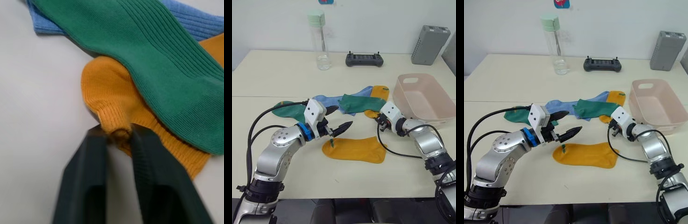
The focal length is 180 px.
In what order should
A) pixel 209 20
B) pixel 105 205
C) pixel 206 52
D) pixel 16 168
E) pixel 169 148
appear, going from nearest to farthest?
pixel 105 205 < pixel 16 168 < pixel 169 148 < pixel 206 52 < pixel 209 20

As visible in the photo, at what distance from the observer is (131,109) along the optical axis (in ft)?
0.35

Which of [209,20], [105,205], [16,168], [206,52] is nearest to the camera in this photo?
[105,205]

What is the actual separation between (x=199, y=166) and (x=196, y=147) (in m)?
0.01

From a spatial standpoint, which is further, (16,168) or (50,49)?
(50,49)

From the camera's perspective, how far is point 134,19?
0.436 feet

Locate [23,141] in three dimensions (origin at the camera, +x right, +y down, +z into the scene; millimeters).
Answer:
(-45, 15, 90)

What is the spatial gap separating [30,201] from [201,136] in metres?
0.10

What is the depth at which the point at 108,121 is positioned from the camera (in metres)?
0.09

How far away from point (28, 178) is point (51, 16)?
10.6cm

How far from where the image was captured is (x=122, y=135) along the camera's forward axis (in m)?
0.09

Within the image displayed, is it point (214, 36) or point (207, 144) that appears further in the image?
point (214, 36)

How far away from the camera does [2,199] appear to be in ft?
0.25

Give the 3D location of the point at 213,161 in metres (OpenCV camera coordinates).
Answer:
(0.061, 0.030, 0.112)

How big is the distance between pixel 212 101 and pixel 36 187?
0.11 meters

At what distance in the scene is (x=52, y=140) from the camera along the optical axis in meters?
0.09

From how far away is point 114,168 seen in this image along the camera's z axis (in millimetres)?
92

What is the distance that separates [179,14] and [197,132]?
112 millimetres

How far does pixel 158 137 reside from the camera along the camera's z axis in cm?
8.0

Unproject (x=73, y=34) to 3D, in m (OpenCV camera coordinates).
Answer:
(-0.027, -0.055, 0.127)

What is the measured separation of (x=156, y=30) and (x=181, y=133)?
8.0 cm

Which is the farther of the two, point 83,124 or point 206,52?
point 206,52

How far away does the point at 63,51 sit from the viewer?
0.404 ft
